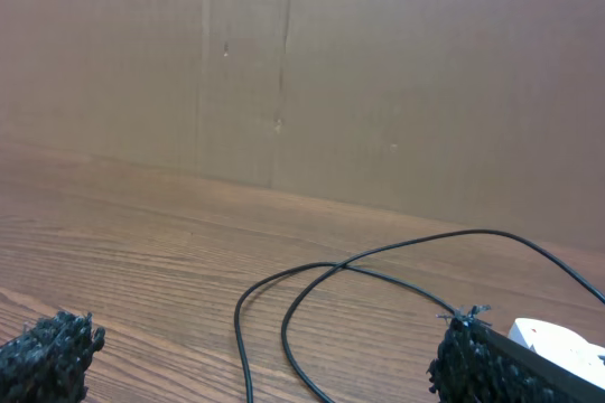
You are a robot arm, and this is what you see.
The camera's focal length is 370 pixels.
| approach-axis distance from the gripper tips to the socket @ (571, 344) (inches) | 6.9 |
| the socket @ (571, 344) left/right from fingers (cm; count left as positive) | -27.4 |
